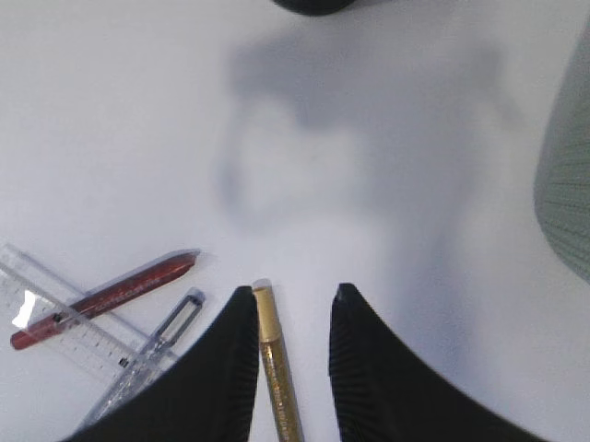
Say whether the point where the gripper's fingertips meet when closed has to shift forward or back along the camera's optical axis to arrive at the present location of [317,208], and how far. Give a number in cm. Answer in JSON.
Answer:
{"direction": "forward", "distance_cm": 16.4}

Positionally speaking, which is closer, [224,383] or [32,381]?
[224,383]

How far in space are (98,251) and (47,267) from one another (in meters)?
0.035

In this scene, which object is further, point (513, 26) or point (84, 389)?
point (84, 389)

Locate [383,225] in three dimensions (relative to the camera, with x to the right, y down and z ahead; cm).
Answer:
(5.4, 1.3, 28.4)

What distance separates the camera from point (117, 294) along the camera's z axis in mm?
281

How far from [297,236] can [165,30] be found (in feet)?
0.497

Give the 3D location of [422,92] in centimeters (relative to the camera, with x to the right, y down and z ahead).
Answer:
(7.7, -6.8, 27.8)

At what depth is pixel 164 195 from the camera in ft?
0.946

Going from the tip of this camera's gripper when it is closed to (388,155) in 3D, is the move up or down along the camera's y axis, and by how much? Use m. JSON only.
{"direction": "up", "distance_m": 0.056}

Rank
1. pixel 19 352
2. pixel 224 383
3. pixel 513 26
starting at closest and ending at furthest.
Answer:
1. pixel 224 383
2. pixel 513 26
3. pixel 19 352

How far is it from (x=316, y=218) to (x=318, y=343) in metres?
0.081

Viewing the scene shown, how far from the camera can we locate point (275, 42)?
0.279 m

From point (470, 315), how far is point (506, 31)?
0.174 m

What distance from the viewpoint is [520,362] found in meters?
0.286

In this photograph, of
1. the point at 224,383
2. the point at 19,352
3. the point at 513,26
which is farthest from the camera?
the point at 19,352

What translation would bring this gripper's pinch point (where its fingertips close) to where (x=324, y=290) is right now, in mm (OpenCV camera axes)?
(19, 30, 167)

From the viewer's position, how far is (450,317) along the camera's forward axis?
28.6 cm

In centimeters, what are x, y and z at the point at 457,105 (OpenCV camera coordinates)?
(9.8, -6.0, 27.7)

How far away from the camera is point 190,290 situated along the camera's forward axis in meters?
0.292

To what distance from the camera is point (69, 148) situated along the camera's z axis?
0.289 m

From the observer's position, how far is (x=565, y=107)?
274 mm

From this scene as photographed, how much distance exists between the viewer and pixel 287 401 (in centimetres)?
28.5

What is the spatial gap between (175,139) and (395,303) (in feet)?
0.569

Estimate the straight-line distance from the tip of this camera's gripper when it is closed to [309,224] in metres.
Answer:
0.165

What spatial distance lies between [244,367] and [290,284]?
19.9 cm
